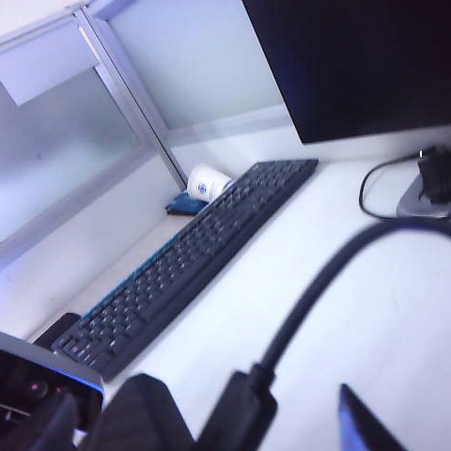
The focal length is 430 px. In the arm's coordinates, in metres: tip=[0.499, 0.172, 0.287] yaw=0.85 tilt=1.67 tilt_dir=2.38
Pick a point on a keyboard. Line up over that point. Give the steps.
Keyboard: pixel (116, 331)
Spot straight below the gripper: (221, 409)
Offset right in the picture: about -0.243 m
Offset up in the picture: about 0.325 m
Picture right, in the arm's axes = (cos(yaw), sin(yaw)) = (cos(0.85), sin(0.85)) = (0.660, 0.751)
Picture up, in the arm's axes = (-sin(yaw), cos(yaw)) = (-0.751, 0.660)
Move = offset right * picture right + offset up * picture up = -0.243 * (0.660, 0.751) + 0.325 * (-0.751, 0.660) = (-0.404, 0.032) m
New position = tip + move = (0.499, 0.172) + (-0.404, 0.032) = (0.095, 0.204) m
Length of the move = sqrt((-0.404)^2 + 0.032^2) = 0.405 m
Lined up to begin with (within 0.02 m)? 0.405 >= 0.02, so no
